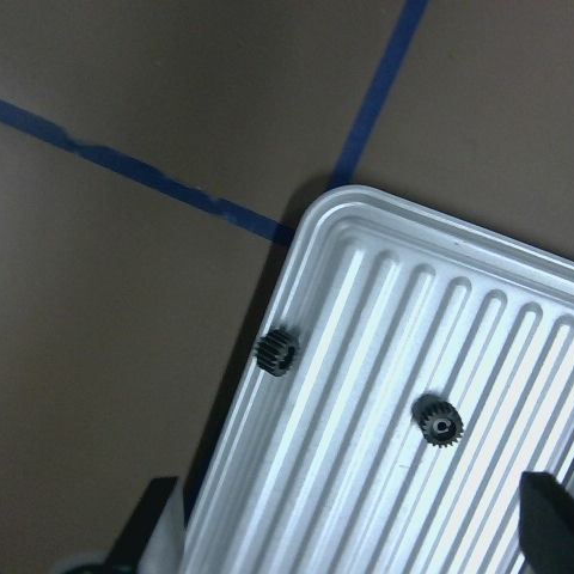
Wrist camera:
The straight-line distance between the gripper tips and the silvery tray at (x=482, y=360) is 16.1 cm.
